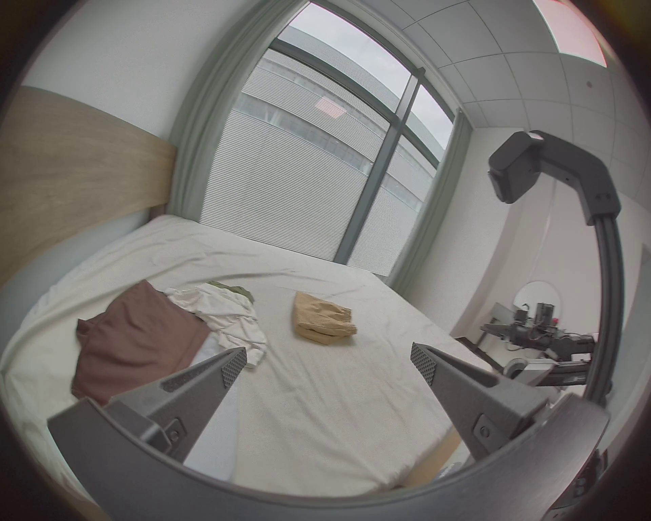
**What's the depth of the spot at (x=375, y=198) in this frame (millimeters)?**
1629 millimeters.

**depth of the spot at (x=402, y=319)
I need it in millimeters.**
1005 millimeters.

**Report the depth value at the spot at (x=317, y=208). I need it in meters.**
1.579 meters.

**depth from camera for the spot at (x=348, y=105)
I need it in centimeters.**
127.2 centimeters.

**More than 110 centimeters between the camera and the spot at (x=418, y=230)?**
Yep.

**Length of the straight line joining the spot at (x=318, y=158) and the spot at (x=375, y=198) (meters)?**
0.653 meters.

